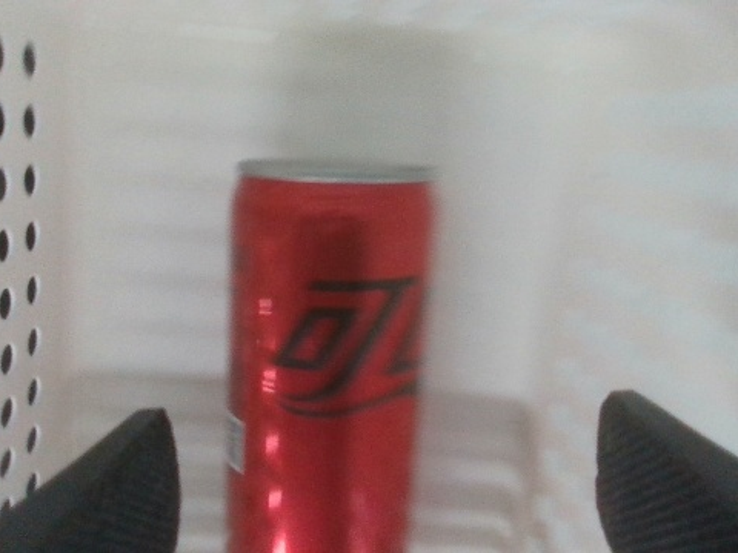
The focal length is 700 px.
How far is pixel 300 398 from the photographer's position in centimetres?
18.0

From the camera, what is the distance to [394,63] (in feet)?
0.69

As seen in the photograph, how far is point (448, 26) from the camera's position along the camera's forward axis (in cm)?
20.7

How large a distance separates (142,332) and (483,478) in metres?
0.13

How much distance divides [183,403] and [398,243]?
0.337 ft

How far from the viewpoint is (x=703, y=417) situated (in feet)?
0.79

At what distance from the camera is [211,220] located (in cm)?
22.2

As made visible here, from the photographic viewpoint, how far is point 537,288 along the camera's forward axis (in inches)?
9.31

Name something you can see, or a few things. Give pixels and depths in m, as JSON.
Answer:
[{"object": "red soda can", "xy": [328, 369], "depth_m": 0.178}]

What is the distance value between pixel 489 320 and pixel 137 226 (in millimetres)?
120

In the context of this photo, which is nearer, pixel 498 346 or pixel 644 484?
pixel 644 484

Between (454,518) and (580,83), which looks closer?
(580,83)

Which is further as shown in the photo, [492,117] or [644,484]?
[492,117]

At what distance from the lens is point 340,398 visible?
181 mm

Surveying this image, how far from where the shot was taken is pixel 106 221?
223 millimetres

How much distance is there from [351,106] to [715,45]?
0.386 feet

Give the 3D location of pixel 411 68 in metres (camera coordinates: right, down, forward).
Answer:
(0.013, -0.063, 0.211)

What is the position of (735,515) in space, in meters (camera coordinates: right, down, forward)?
(0.042, 0.028, 0.081)
